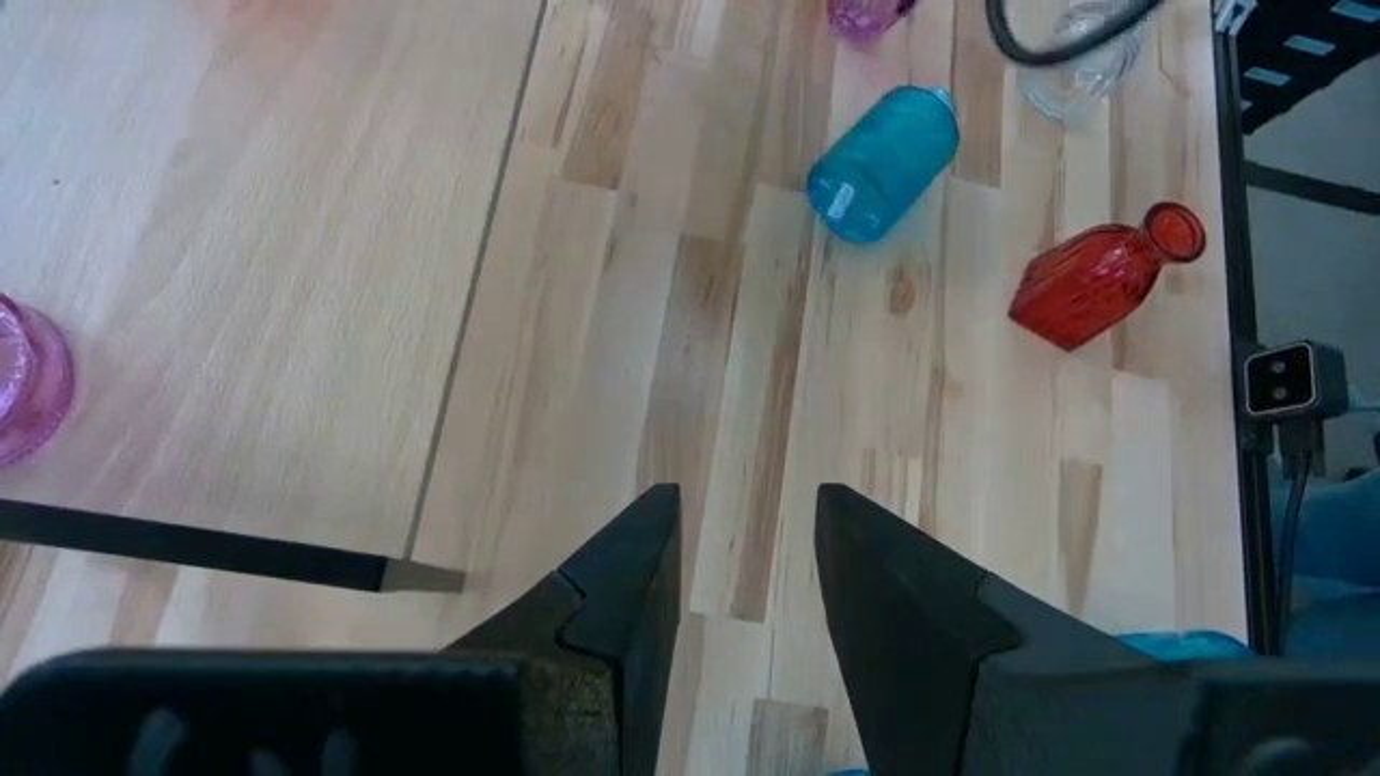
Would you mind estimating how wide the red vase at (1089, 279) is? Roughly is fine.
~55 millimeters
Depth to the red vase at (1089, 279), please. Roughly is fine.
~424 millimeters
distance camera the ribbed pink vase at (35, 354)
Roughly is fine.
~225 millimeters
